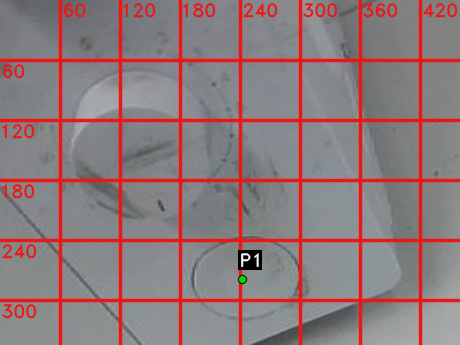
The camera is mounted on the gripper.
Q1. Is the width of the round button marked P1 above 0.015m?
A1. Yes

